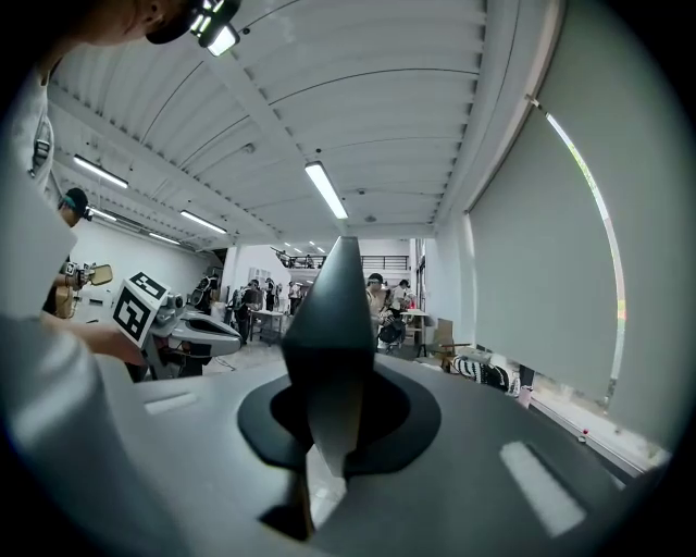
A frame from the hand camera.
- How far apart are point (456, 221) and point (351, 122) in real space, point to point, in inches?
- 75.4 in
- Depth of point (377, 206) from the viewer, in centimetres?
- 279.6 cm
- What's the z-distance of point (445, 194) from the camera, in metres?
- 2.158 m
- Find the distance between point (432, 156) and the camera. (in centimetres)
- 158.1 cm
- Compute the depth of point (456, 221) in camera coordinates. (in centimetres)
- 212.7 cm
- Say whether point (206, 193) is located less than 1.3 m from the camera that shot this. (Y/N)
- N
